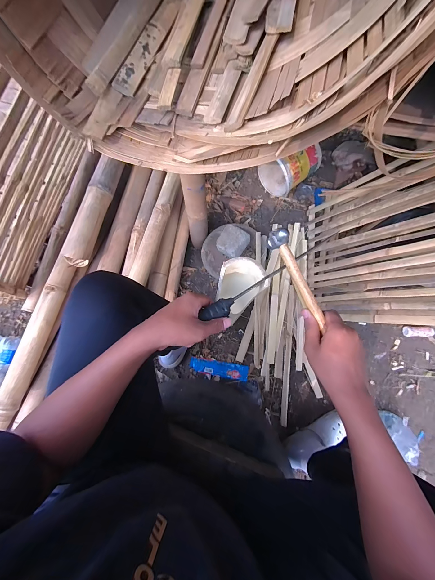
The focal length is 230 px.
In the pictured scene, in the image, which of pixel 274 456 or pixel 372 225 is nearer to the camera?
pixel 274 456

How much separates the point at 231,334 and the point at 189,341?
1.918ft

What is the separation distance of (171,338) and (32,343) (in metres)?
0.597

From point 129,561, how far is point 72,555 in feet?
0.171

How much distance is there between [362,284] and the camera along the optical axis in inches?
28.86

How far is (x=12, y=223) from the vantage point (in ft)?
1.950

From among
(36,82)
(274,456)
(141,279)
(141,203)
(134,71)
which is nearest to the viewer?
(36,82)

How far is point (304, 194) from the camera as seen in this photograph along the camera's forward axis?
39.92 inches

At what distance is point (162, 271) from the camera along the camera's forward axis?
2.884 ft

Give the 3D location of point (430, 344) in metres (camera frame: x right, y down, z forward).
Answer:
(0.760, 0.195, 0.832)

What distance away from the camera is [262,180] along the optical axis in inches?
41.46

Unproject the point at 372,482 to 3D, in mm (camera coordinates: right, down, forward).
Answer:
(190, 237, 287)

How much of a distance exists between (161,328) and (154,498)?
0.217 metres

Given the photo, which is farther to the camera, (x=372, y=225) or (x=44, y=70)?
(x=372, y=225)

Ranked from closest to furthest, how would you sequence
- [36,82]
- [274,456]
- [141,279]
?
[36,82] → [274,456] → [141,279]

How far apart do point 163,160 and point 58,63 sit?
0.548 feet

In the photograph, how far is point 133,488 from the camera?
0.992ft

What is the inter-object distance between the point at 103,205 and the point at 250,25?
0.630 m

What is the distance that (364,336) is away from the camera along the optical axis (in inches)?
33.48

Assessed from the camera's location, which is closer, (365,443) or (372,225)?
(365,443)

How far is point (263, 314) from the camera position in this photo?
887 mm

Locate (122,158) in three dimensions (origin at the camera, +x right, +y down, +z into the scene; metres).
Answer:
(-0.139, -0.192, 0.342)

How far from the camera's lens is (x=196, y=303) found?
0.367 meters
